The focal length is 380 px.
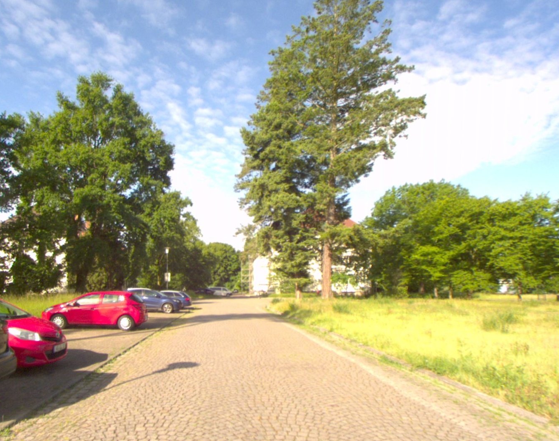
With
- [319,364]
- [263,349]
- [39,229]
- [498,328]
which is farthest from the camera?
[39,229]

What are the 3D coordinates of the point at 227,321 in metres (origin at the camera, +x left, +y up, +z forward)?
(2.42, -4.64, 16.97)

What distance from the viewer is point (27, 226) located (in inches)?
1275

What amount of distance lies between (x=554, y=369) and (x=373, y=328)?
6.44 m

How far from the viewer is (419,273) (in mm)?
49802

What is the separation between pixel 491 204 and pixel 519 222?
5792mm

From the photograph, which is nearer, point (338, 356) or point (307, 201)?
point (338, 356)

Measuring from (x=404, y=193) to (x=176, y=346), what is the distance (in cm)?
5636

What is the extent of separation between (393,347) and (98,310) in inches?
393

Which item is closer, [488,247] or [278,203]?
[278,203]

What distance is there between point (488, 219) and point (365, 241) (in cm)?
1506

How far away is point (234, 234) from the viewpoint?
41.5 metres

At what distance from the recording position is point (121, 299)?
13174mm

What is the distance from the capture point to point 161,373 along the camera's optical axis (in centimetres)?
670

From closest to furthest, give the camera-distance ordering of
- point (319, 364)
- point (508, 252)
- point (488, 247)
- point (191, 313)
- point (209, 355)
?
point (319, 364) < point (209, 355) < point (191, 313) < point (508, 252) < point (488, 247)

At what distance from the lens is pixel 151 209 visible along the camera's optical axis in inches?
1701

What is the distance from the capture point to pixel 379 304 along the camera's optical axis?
81.6 feet

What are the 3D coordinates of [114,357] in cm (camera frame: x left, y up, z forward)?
(402, -328, 836)

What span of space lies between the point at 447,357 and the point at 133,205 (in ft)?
141

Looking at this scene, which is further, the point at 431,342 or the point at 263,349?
the point at 431,342

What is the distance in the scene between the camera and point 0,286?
36.3 metres

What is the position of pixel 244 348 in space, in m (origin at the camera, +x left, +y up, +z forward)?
(0.96, -3.41, 9.76)

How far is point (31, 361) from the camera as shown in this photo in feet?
18.6
